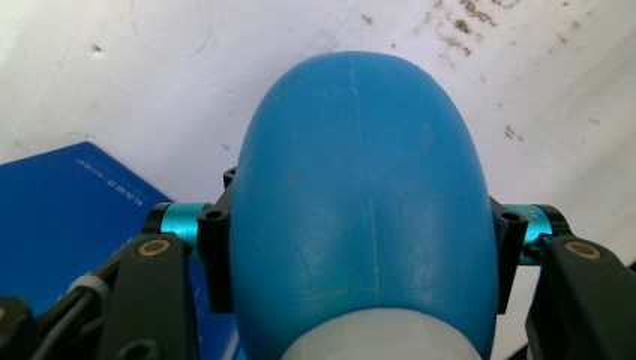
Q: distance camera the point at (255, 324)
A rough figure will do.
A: The point at (255, 324) sits 7 cm from the camera.
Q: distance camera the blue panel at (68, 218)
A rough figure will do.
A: The blue panel at (68, 218) sits 17 cm from the camera.
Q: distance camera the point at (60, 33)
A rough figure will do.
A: The point at (60, 33) sits 21 cm from the camera.
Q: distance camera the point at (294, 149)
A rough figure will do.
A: The point at (294, 149) sits 8 cm from the camera.
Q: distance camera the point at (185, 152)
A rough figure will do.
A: The point at (185, 152) sits 23 cm from the camera.
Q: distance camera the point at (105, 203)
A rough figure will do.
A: The point at (105, 203) sits 19 cm from the camera.
